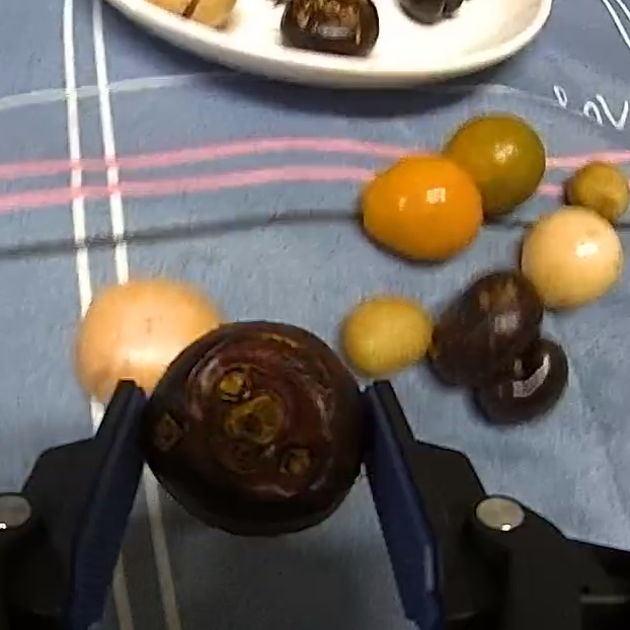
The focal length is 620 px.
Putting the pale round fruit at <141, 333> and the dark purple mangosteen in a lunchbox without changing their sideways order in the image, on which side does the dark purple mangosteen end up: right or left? right
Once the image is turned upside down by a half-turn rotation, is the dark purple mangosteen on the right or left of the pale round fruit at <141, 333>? left
